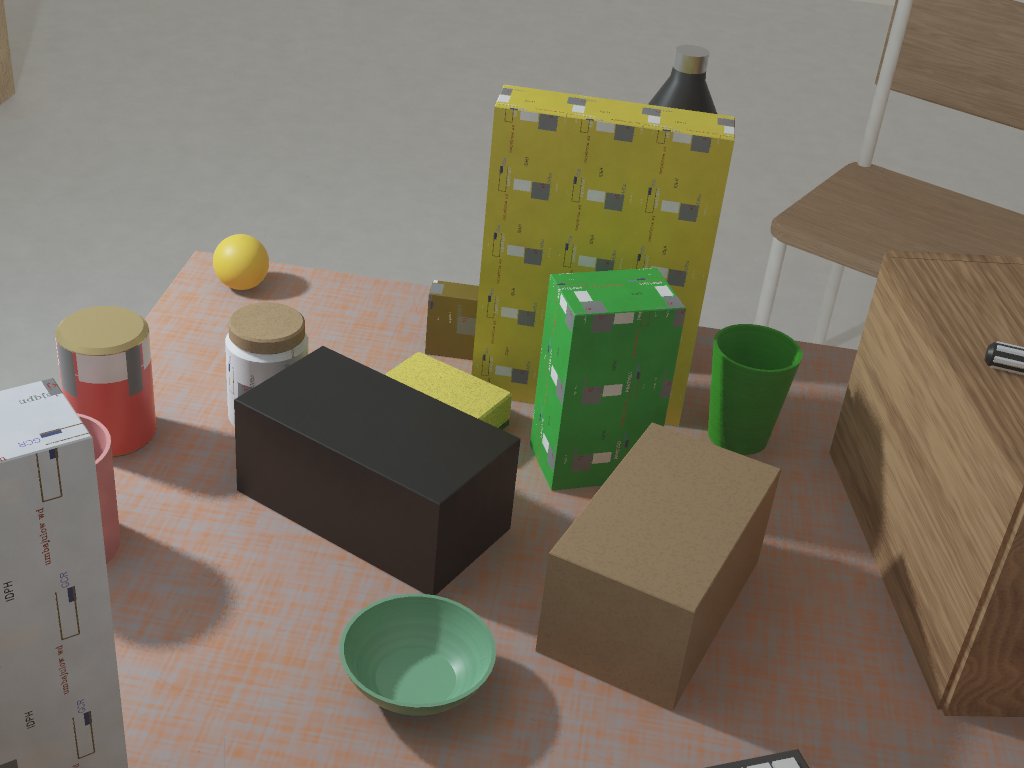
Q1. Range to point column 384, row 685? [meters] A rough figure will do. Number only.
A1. 0.9

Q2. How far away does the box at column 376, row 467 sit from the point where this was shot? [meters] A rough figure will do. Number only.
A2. 1.0

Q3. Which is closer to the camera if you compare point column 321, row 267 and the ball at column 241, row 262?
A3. ball at column 241, row 262

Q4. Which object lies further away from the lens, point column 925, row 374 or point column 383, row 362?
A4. point column 383, row 362

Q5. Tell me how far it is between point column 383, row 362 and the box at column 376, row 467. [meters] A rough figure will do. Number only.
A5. 0.3

